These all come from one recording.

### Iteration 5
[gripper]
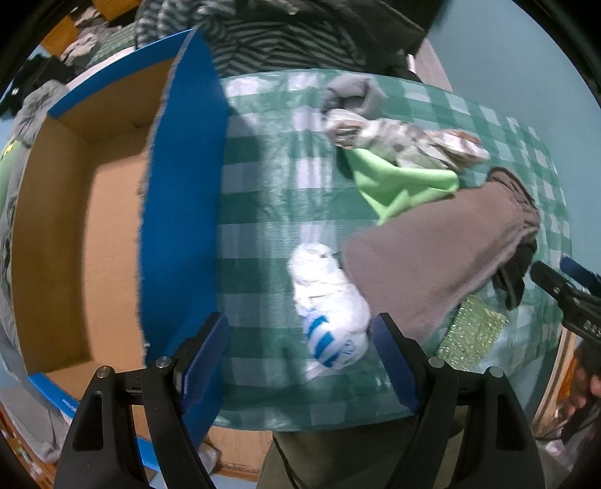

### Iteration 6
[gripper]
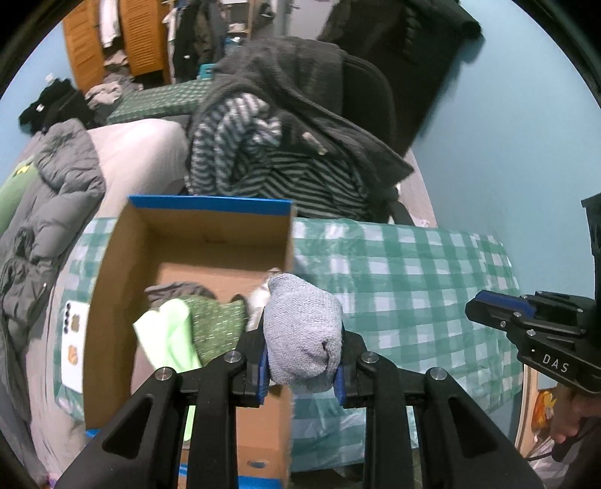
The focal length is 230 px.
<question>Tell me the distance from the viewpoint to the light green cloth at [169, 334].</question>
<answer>Approx. 8.0 inches.</answer>
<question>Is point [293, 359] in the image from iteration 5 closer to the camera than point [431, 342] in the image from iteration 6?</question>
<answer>Yes.</answer>
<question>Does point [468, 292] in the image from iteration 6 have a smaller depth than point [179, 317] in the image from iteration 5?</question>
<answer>No.</answer>
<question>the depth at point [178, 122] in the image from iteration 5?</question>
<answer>Approx. 4.2 inches.</answer>
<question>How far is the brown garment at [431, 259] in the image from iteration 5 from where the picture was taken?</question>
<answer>Approx. 6.0 inches.</answer>
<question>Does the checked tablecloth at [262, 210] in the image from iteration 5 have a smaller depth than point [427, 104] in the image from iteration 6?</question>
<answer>Yes.</answer>
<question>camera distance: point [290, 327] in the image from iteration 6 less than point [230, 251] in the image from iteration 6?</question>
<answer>Yes.</answer>
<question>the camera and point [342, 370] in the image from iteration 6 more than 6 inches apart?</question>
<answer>No.</answer>
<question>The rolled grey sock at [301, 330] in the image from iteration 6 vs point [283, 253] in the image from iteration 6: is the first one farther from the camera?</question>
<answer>No.</answer>
